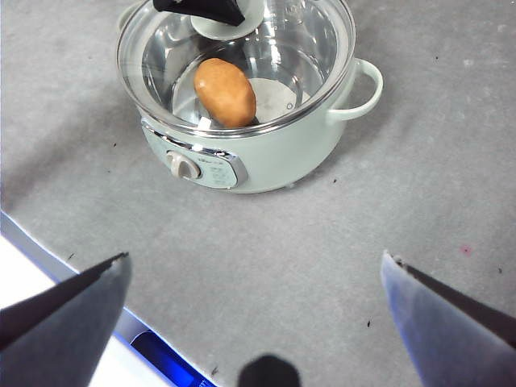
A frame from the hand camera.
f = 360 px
<question>State the distance between the gripper fingertips and the lid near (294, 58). Round it.</question>
<answer>roughly 39 cm</answer>
<question>Which way must you shift to be aligned with the potato: left or right?</question>
<answer>From what I can see, left.</answer>
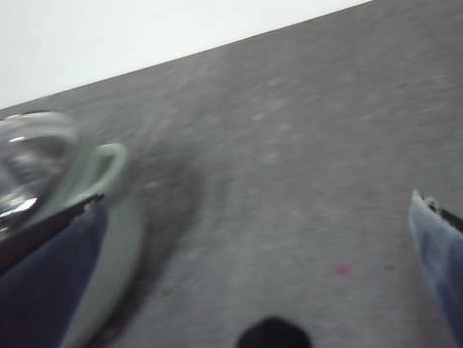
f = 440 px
<question>State the distance between the gripper fingertips and the lid. Round it.</question>
<answer>roughly 42 cm</answer>
